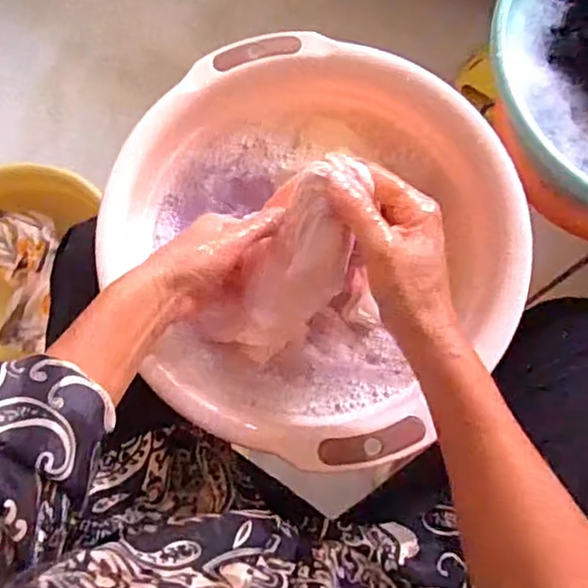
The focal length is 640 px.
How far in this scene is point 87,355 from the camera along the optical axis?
0.453 metres

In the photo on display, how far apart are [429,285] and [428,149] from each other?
0.215 meters

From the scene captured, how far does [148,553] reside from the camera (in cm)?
39.1

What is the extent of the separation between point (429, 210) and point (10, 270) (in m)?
0.815

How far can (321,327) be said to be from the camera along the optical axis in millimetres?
598

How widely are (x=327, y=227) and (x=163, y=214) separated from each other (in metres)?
0.239

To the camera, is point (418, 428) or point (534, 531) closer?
point (534, 531)

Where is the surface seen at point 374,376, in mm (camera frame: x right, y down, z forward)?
(70, 72, 577)

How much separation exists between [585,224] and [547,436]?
9.37 inches

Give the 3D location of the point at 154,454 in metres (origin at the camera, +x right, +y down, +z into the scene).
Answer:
(-0.122, 0.138, 0.561)

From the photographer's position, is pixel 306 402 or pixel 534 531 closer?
pixel 534 531

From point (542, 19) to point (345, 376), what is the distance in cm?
41.7

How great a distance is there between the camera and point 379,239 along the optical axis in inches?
16.56

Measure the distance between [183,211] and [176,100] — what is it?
0.110m

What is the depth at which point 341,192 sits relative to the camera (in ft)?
1.385

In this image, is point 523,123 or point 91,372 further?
point 523,123

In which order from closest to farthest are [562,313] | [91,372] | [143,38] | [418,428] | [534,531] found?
[534,531]
[91,372]
[418,428]
[562,313]
[143,38]

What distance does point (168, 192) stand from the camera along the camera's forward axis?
0.622m

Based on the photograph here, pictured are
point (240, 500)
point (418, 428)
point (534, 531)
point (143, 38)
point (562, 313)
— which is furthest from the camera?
point (143, 38)

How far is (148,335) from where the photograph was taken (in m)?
0.483

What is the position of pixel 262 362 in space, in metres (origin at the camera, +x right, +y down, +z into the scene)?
(-0.029, 0.060, 0.579)

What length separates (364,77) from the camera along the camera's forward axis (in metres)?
0.584

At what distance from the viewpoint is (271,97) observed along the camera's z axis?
1.989 feet
